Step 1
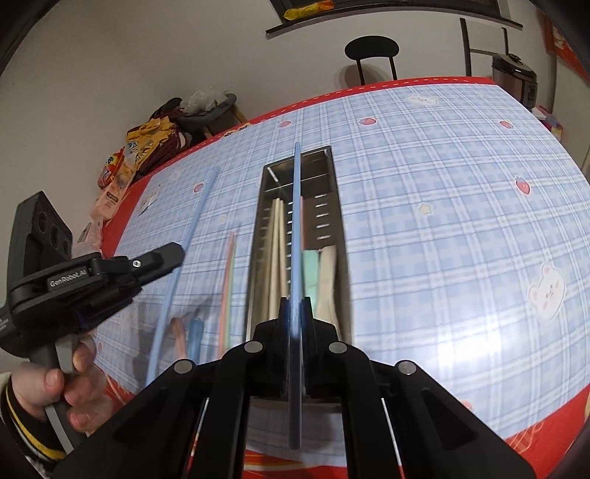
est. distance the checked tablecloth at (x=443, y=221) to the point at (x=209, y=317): 0.294 m
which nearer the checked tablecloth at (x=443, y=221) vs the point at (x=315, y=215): The checked tablecloth at (x=443, y=221)
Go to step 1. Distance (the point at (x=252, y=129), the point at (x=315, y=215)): 0.342 m
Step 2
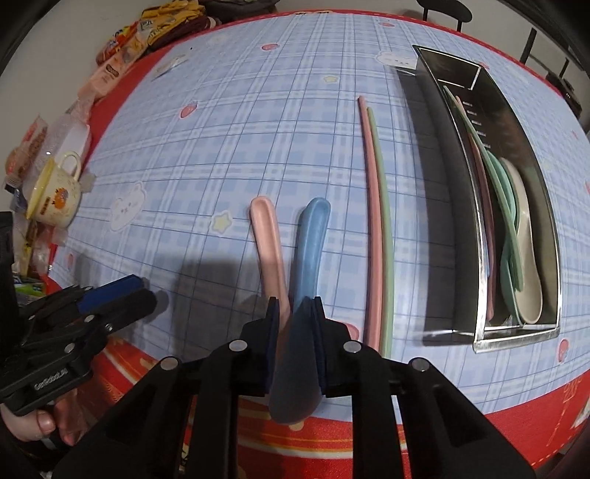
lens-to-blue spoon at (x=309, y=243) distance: 0.146 m
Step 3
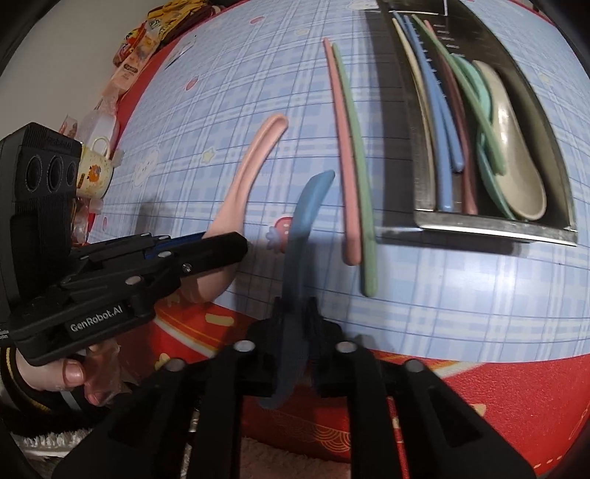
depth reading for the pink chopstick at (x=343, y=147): 0.137 m
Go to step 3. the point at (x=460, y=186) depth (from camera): 0.103 m
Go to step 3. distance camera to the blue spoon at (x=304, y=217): 0.133 m
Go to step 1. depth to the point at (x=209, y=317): 0.260 m
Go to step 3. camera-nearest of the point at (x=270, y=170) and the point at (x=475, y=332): The point at (x=475, y=332)
